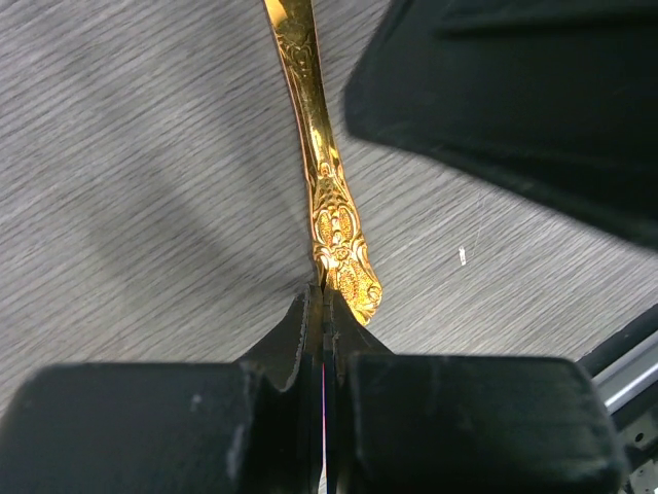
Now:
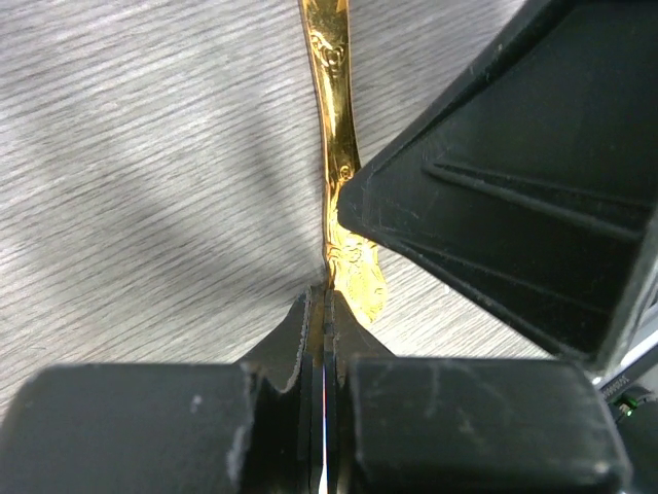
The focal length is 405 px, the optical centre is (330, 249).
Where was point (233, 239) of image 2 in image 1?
[222, 227]
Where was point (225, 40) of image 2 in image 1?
[183, 35]
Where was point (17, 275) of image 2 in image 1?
[32, 276]
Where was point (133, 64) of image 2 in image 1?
[100, 72]
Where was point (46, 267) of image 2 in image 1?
[55, 267]
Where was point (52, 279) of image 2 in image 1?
[62, 278]
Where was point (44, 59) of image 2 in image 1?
[22, 80]
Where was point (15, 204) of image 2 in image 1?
[20, 213]
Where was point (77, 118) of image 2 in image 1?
[59, 130]
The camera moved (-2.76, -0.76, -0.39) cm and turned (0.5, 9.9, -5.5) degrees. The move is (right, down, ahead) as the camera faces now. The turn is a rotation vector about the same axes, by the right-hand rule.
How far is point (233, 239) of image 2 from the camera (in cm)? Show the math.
In image 1: (222, 227)
Lens distortion: small
Without the rotation = (222, 227) rotated by (-0.5, -9.9, 5.5) degrees = (145, 215)
Shift in x = 145 - 233 = -88 px
Pixels from centre = 145 - 330 = -185 px
Depth = (focal length · move right - pixels from centre · move ahead) / shift = (405 · (-2.76) - (-185) · (-0.39)) / (-88) = (-1117.8 - 72.15) / (-88) = -1189.95 / (-88) = 13.5 cm
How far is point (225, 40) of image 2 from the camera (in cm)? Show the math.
In image 1: (183, 35)
Lens distortion: small
Without the rotation = (183, 35) rotated by (-0.5, -9.9, 5.5) degrees = (122, 5)
Shift in x = 122 - 225 = -103 px
Pixels from centre = 122 - 330 = -208 px
Depth = (focal length · move right - pixels from centre · move ahead) / shift = (405 · (-2.76) - (-208) · (-0.39)) / (-103) = (-1117.8 - 81.12) / (-103) = -1198.92 / (-103) = 11.6 cm
